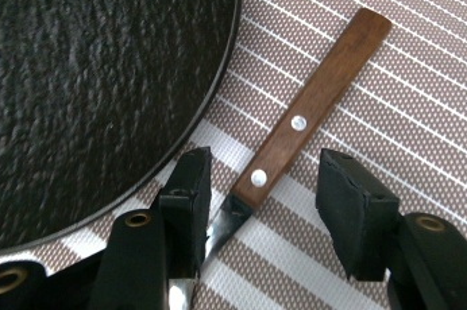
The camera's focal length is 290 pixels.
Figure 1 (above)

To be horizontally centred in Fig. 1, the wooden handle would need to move left.
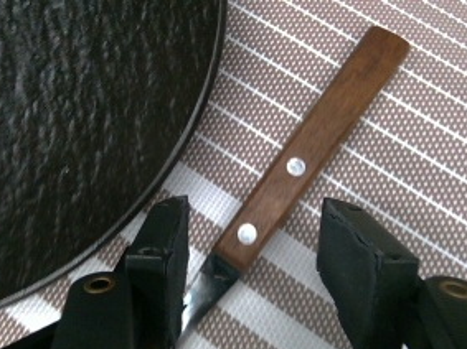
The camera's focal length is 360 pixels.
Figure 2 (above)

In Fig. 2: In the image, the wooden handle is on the right.
